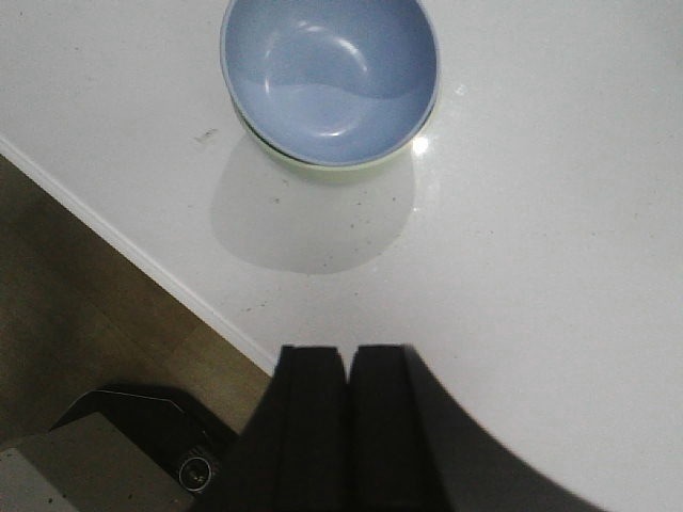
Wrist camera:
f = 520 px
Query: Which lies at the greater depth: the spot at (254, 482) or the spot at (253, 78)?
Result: the spot at (253, 78)
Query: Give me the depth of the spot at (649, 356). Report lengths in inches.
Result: approximately 13.1in
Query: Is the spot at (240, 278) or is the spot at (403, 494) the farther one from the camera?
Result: the spot at (240, 278)
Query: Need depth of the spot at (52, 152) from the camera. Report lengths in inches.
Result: approximately 15.0in
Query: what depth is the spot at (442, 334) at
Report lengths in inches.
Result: approximately 13.2in
